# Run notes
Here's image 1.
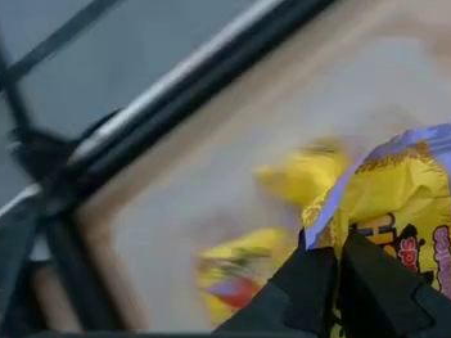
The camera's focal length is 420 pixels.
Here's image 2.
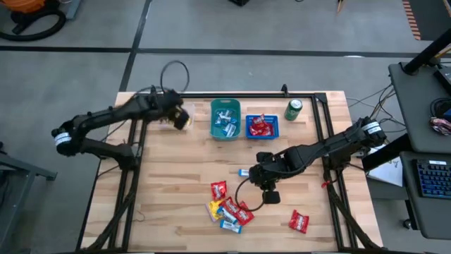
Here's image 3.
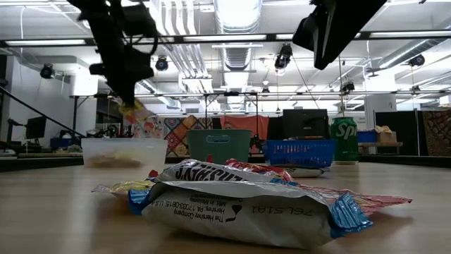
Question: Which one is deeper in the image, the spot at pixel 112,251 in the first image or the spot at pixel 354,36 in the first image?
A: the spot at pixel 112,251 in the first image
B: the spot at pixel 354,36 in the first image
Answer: A: the spot at pixel 112,251 in the first image

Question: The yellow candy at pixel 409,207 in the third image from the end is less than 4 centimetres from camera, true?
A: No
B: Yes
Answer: A: No

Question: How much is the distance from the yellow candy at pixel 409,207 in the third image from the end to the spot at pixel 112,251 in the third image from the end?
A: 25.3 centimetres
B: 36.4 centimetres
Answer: A: 25.3 centimetres

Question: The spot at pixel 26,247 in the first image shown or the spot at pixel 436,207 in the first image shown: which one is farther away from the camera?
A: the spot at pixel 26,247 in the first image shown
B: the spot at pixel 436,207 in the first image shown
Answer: A: the spot at pixel 26,247 in the first image shown

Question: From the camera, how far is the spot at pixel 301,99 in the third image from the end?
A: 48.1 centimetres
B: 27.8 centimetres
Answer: B: 27.8 centimetres

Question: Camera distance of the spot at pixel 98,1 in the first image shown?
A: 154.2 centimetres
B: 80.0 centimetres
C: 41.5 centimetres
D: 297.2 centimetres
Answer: A: 154.2 centimetres

